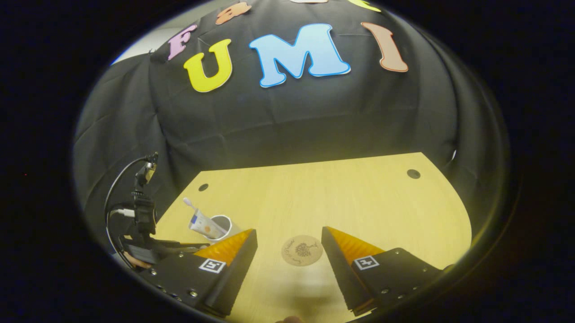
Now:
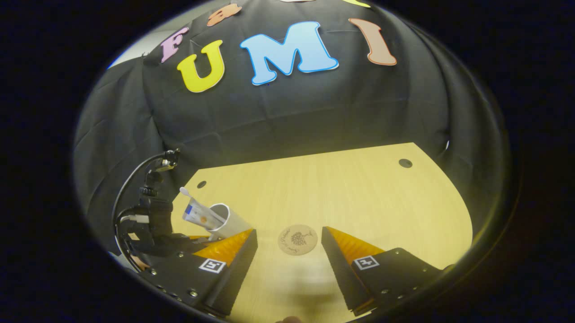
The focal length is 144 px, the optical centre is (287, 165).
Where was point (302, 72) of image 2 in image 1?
[312, 76]
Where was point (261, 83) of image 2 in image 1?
[270, 85]
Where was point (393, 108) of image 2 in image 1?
[402, 116]
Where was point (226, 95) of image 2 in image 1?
[232, 97]
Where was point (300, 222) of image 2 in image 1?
[305, 233]
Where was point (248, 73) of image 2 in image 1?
[256, 74]
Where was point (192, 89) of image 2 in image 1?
[198, 88]
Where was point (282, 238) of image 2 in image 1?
[286, 248]
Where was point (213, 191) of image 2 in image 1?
[215, 195]
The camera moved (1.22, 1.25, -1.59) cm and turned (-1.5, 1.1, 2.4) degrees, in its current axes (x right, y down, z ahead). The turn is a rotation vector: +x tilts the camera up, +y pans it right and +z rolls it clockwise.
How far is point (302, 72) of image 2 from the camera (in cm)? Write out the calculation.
Same point in image 1: (312, 76)
Lens distortion: too large to triangulate
Estimated depth ~ 43.7 cm
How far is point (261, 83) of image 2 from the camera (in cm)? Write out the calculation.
Same point in image 1: (270, 85)
Lens distortion: too large to triangulate
Estimated depth ~ 50.1 cm
